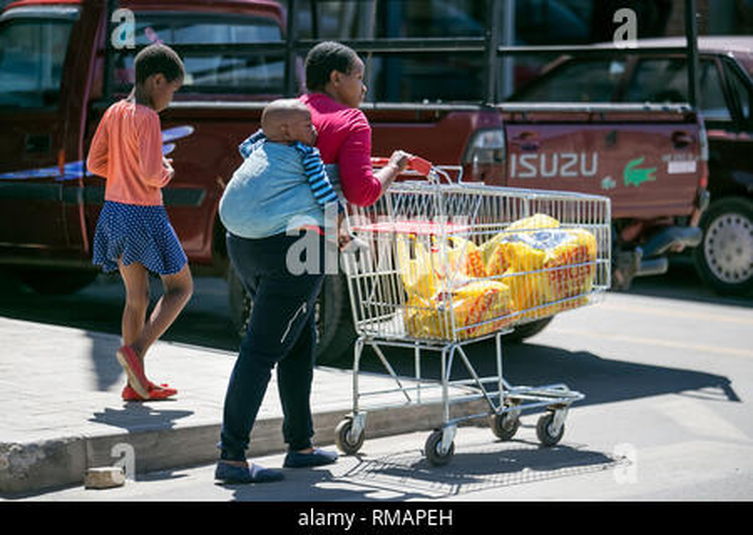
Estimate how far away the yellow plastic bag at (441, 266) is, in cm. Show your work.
Opposite edges: (399, 268), (484, 269)
Physical span ~ 36.0 cm
Apparent span = sqrt((484 - 399)**2 + (269 - 268)**2) = 85 px
Focal length ~ 1460 px
Depth = focal length * physical span / apparent span = 1460 * 36.0 / 85 = 618.4 cm
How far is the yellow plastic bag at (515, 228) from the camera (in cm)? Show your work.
Opposite edges: (486, 275), (554, 218)
Physical span ~ 39.0 cm
Apparent span = sqrt((554 - 486)**2 + (275 - 218)**2) = 89 px
Depth = focal length * physical span / apparent span = 1460 * 39.0 / 89 = 639.8 cm
